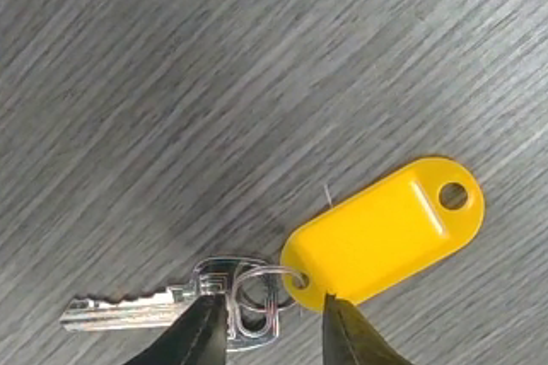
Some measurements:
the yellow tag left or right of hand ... Right.
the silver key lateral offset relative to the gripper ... Left: 0.028 m.
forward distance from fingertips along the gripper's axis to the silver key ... 0.008 m.
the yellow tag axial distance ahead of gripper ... 0.018 m.
